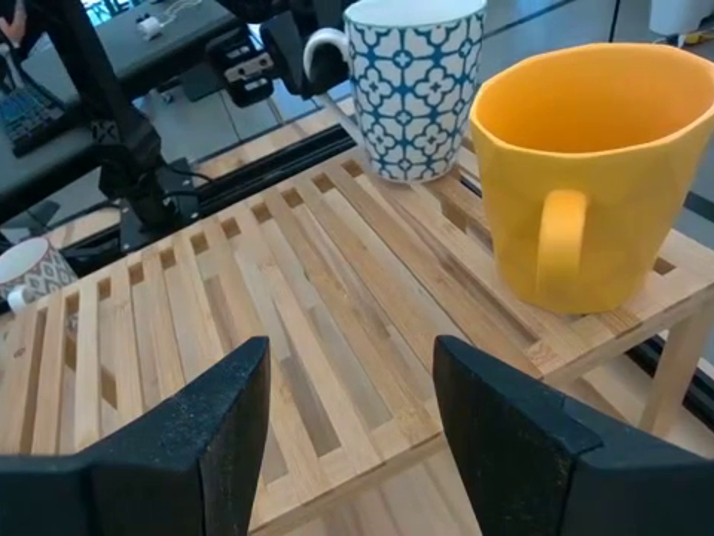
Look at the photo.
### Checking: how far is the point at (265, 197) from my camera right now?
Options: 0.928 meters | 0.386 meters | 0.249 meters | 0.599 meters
0.386 meters

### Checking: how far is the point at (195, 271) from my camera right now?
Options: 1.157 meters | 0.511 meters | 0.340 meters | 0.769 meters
0.340 meters

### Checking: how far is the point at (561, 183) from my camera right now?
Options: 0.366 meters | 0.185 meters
0.185 meters

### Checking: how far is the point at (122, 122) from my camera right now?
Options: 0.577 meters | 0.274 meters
0.577 meters

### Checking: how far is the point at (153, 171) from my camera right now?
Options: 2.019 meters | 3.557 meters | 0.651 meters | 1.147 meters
0.651 meters

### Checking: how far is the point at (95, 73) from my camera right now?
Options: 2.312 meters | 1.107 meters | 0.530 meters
0.530 meters

